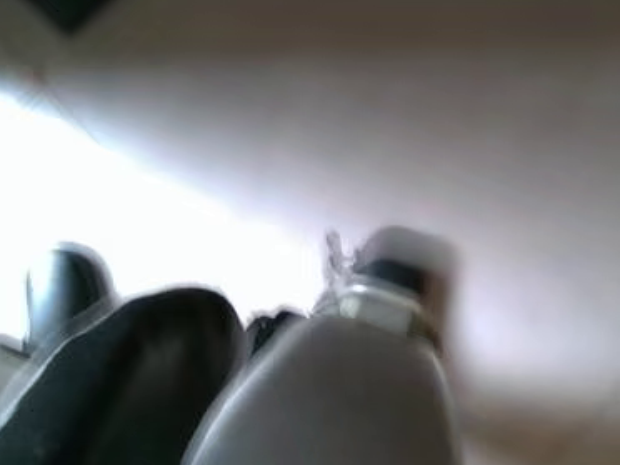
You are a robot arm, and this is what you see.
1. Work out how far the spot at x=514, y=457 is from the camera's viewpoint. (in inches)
22.2
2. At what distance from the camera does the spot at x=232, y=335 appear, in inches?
3.9
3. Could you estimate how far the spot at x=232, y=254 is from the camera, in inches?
24.0
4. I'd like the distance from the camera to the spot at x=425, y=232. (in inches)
22.7
